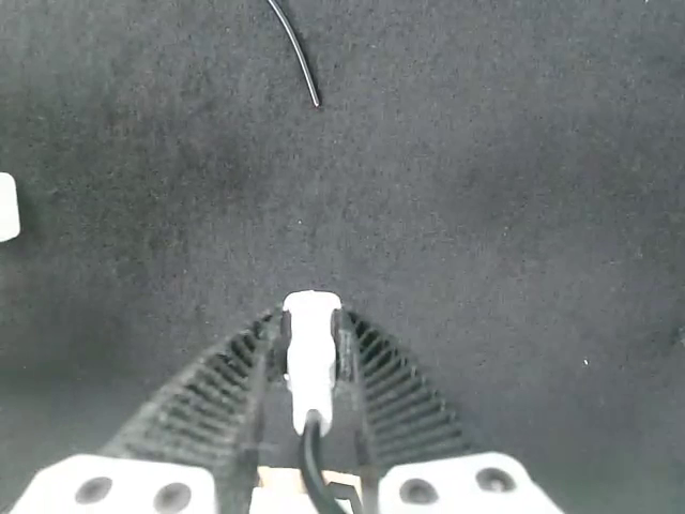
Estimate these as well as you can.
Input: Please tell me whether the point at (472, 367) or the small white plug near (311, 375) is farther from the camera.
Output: The point at (472, 367).
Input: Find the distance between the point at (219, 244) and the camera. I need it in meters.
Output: 0.224 meters.
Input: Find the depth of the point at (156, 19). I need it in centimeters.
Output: 20.1 centimeters.
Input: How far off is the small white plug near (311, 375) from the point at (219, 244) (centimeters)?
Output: 12.3 centimeters.
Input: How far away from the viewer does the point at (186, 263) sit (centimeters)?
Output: 22.7 centimeters.
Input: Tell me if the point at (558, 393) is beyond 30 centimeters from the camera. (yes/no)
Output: No.
